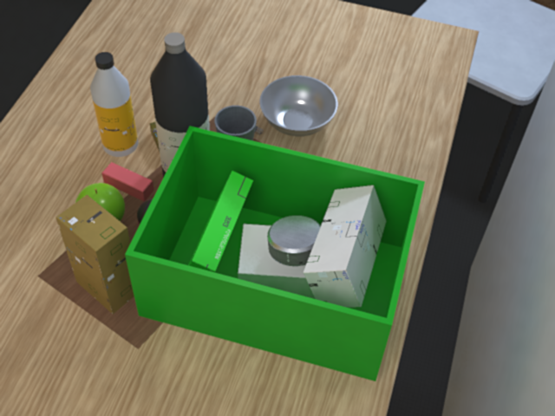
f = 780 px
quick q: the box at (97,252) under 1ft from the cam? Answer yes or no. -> No.
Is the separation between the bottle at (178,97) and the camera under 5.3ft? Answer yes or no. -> Yes.
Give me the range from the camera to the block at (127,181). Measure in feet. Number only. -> 4
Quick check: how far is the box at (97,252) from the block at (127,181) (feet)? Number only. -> 1
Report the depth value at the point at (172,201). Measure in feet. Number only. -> 4
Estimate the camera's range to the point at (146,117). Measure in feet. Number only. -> 5
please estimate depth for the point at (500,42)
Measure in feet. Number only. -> 7
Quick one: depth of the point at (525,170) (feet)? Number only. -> 6
